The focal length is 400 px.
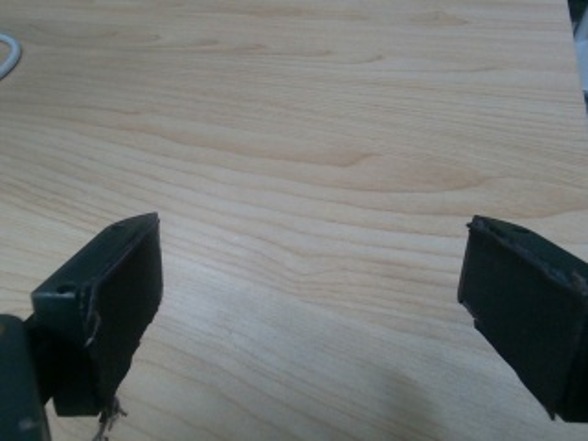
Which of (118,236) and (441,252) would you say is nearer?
(118,236)

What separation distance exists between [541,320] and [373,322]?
63 millimetres

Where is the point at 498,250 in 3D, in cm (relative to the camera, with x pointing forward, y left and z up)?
(8.6, -4.3, -0.6)

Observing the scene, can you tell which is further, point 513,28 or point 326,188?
point 513,28

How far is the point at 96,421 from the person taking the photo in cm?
10.7

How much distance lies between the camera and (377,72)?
242mm

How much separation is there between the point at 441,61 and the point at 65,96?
23.6cm

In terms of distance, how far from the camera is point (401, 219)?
0.163 metres

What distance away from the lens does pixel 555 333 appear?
7.1 cm

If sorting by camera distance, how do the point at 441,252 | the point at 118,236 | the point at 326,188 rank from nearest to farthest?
the point at 118,236, the point at 441,252, the point at 326,188

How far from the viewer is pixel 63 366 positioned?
6.4cm

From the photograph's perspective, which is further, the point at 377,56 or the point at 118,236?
the point at 377,56

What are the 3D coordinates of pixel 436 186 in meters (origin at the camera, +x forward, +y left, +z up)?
(0.174, -0.061, 0.015)

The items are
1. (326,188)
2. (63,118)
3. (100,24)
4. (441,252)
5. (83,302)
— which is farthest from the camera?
(100,24)

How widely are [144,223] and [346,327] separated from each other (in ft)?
0.247

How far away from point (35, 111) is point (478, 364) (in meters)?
0.267

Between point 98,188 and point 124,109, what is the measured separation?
0.227ft

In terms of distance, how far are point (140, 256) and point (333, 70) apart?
200 mm

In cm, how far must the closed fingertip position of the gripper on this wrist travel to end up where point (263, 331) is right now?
3.9

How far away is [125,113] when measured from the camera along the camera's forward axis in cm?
22.8

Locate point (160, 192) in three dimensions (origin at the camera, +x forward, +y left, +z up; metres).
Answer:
(0.181, 0.061, 0.013)

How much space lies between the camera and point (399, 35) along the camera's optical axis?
0.898 ft

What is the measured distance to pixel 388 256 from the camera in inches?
5.93

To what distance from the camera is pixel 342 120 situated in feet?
0.692

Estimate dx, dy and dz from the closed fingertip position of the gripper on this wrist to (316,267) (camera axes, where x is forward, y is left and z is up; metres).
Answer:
(0.036, -0.006, -0.011)

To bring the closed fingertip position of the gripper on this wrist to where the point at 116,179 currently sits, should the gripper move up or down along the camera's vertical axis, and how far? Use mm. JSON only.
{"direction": "up", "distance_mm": 26}

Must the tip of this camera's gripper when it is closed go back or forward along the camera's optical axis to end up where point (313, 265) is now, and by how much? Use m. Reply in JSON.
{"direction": "forward", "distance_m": 0.037}
